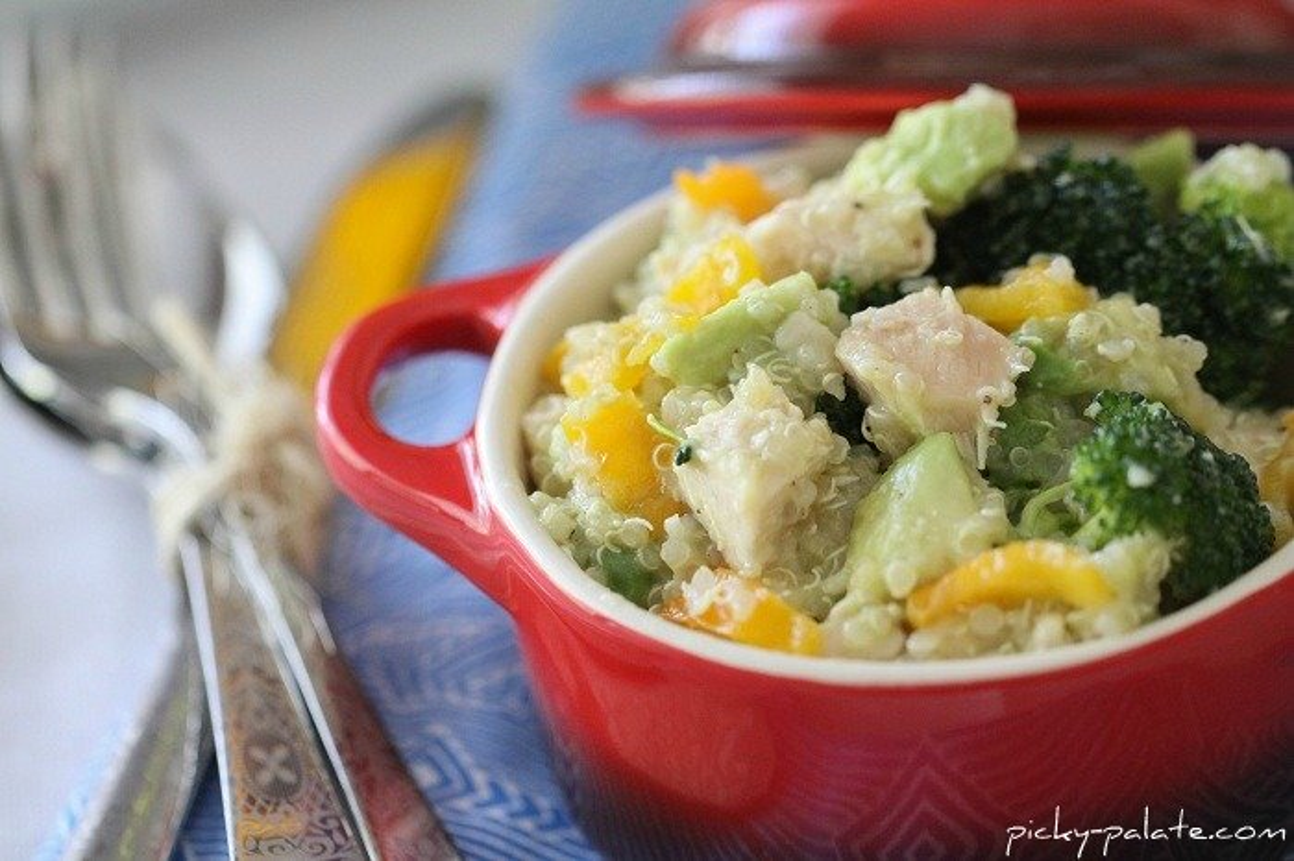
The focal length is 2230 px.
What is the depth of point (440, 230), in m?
0.43
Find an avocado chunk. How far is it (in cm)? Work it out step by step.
Pixel: (941, 148)
Opposite edges: (845, 181), (1013, 122)
Apparent size = sqrt((1013 - 845)^2 + (181 - 122)^2) = 178 px
Real size: about 2.4 cm
Depth = focal length * real size / apparent size = 2230 * 2.4 / 178 = 30.1 cm
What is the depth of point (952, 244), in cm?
29.9
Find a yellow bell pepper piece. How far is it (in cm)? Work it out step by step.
Pixel: (1013, 581)
Opposite edges: (908, 597), (1100, 569)
Apparent size = sqrt((1100 - 908)^2 + (597 - 569)^2) = 194 px
Real size: about 2.1 cm
Depth = focal length * real size / apparent size = 2230 * 2.1 / 194 = 24.1 cm
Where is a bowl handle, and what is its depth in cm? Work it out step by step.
Pixel: (400, 464)
Opposite edges: (418, 291), (426, 545)
Apparent size = sqrt((426 - 418)^2 + (545 - 291)^2) = 254 px
Real size: about 3.3 cm
Depth = focal length * real size / apparent size = 2230 * 3.3 / 254 = 29.0 cm
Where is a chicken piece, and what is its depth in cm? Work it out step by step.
Pixel: (753, 470)
Opposite edges: (732, 566), (771, 381)
Apparent size = sqrt((771 - 732)^2 + (566 - 381)^2) = 189 px
Real size: about 2.2 cm
Depth = focal length * real size / apparent size = 2230 * 2.2 / 189 = 26.0 cm
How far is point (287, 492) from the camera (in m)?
0.34
